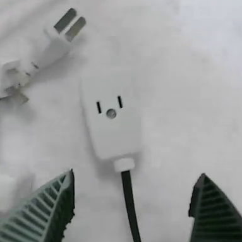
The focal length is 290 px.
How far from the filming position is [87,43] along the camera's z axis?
0.162m

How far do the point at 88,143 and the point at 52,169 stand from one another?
0.087 ft

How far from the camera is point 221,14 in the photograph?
0.535 feet

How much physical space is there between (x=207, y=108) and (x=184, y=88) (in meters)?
0.017

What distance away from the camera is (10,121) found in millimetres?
166

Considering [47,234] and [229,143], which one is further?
[229,143]

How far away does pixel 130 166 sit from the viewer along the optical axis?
16.5cm

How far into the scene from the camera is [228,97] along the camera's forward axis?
165 millimetres

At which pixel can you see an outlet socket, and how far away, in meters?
(110,117), 0.163 meters

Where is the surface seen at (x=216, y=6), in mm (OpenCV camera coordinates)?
(51, -61, 163)

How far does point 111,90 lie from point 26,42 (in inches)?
2.22

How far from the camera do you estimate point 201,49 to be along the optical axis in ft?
0.537

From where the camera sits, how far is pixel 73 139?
166mm

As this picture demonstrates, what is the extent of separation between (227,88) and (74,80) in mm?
84

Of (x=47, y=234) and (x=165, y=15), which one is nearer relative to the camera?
(x=47, y=234)

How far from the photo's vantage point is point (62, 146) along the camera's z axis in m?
0.165

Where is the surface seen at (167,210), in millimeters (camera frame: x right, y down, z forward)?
(26, 51, 167)
